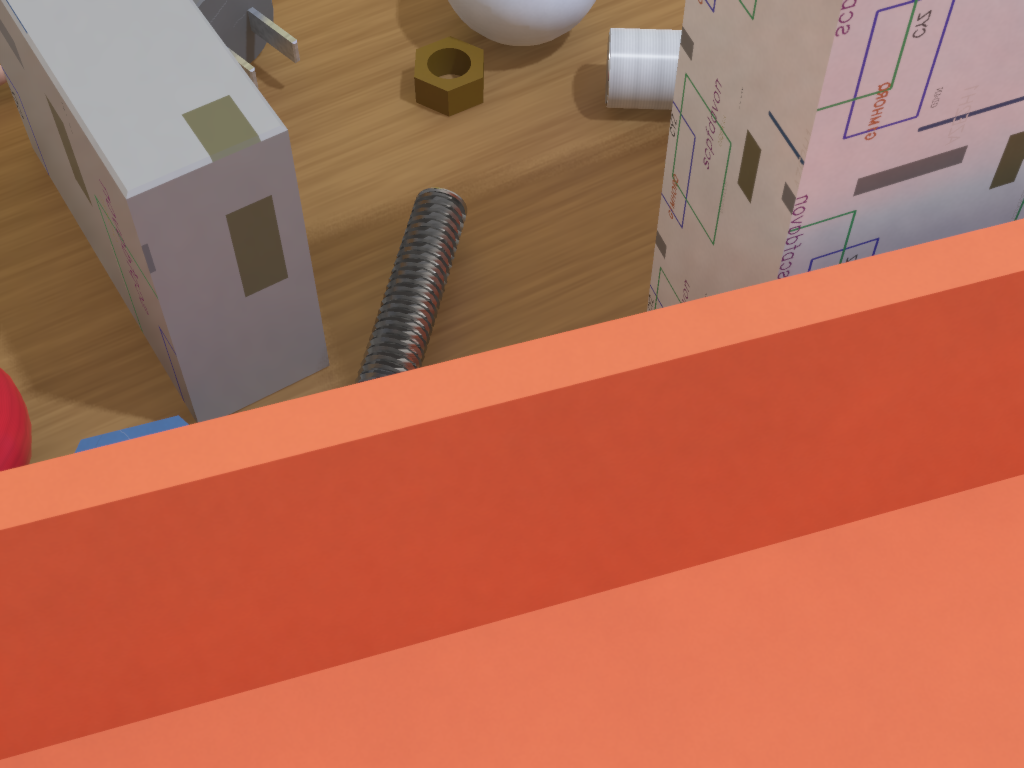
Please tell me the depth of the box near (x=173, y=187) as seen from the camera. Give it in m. 0.245 m
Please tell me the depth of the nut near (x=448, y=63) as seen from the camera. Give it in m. 0.354 m
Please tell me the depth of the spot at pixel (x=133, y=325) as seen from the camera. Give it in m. 0.314 m
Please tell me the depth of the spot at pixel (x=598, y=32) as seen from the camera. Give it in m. 0.365 m
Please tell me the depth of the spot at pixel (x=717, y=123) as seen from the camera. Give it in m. 0.241 m
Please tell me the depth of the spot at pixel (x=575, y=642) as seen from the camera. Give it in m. 0.270 m
